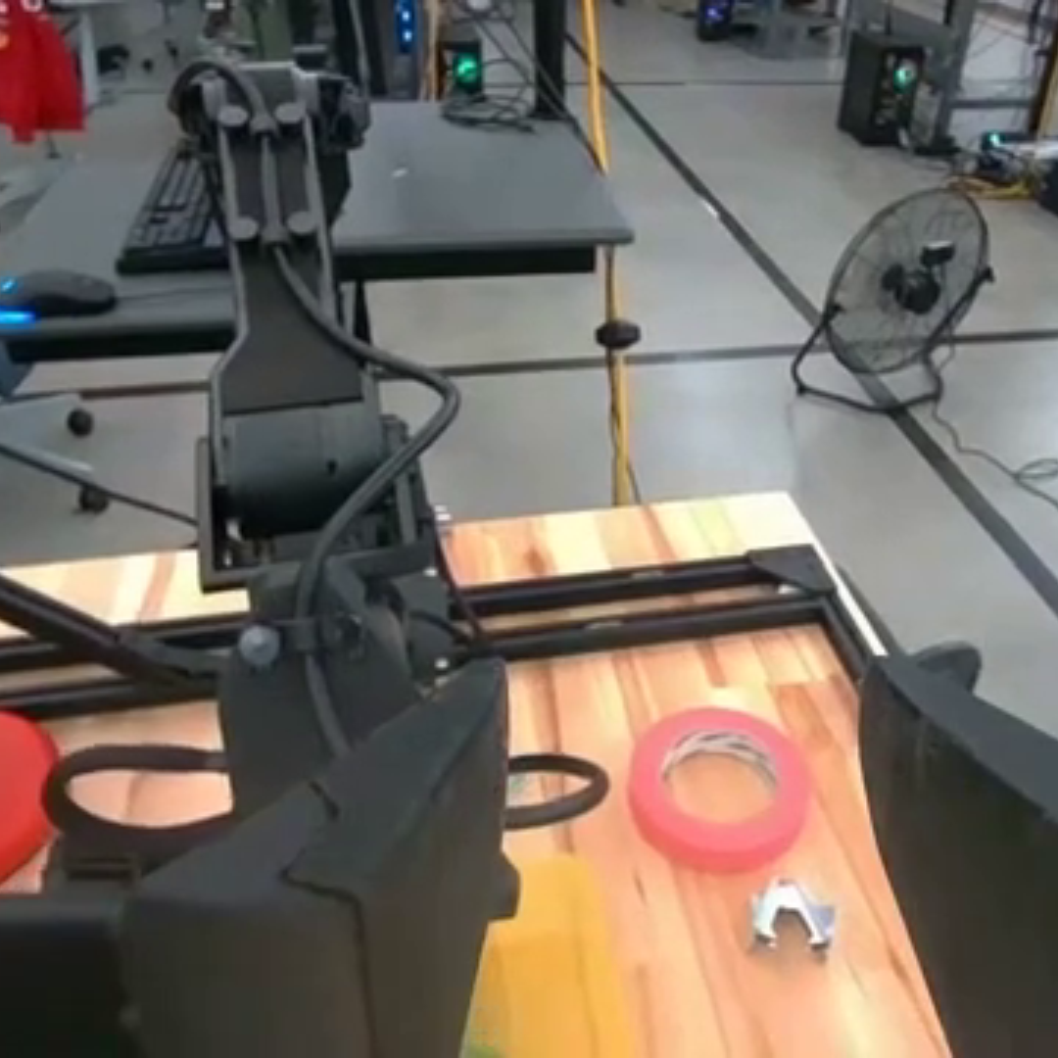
**How much is the width of the red tape roll?**
12.0 cm

**I'd like the distance from the camera to the red tape roll.**
59.5 cm

